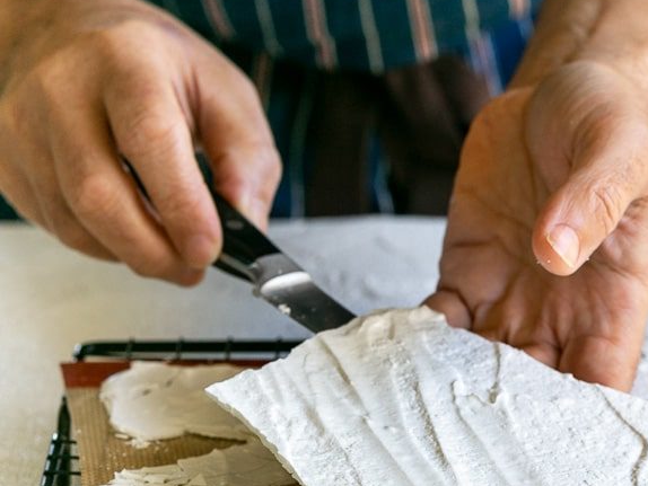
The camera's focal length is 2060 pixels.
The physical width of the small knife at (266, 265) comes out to 1.7 cm.
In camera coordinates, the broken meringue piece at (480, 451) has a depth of 70.4 cm.
